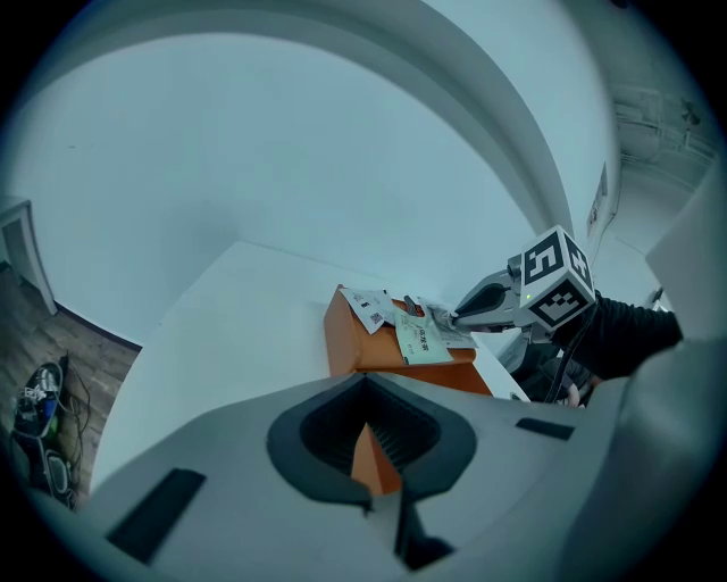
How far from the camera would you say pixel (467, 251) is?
66.2 cm.
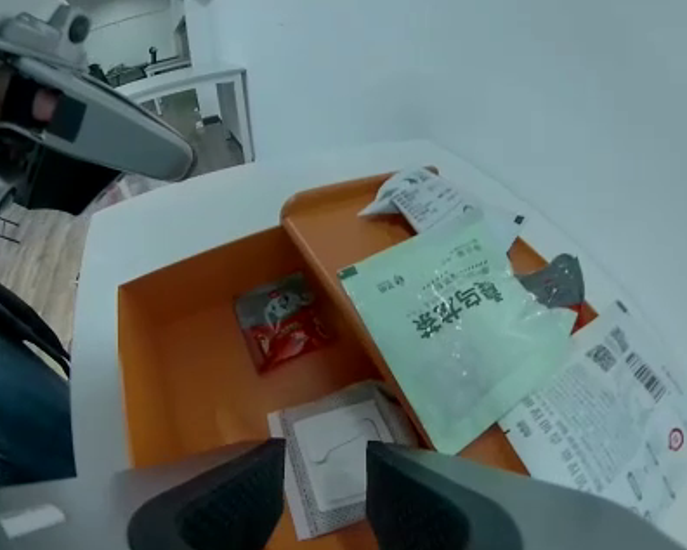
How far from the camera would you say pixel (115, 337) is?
17.2 cm.
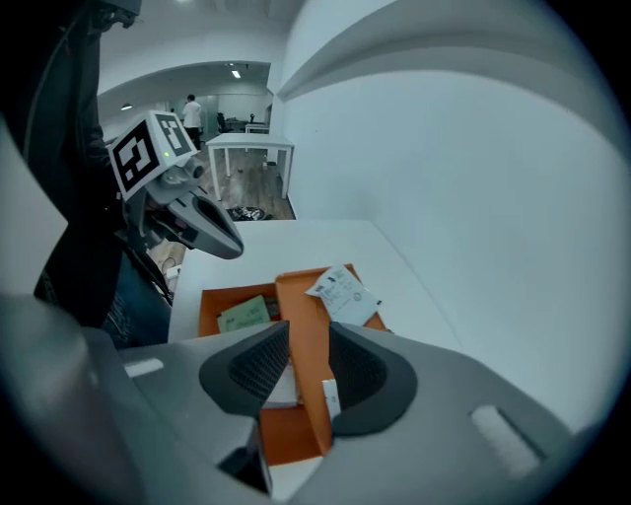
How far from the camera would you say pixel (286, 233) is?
41.2 cm.
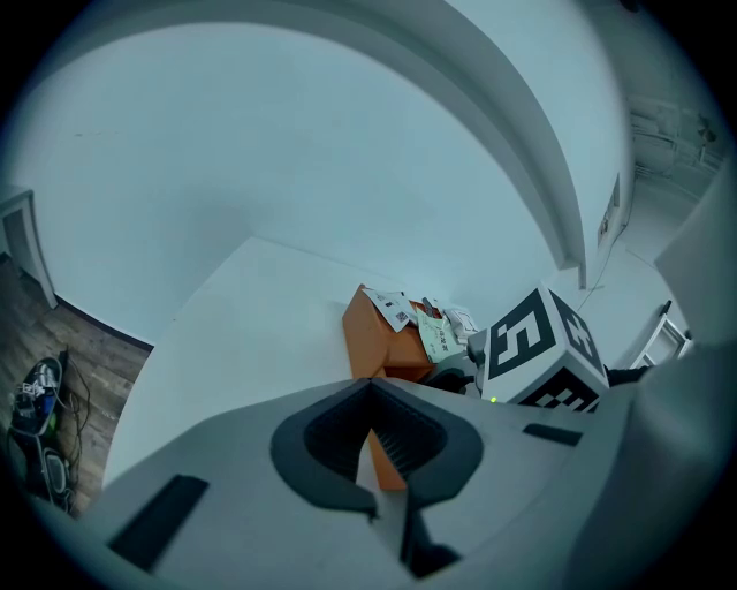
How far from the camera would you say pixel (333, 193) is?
41.5 cm.
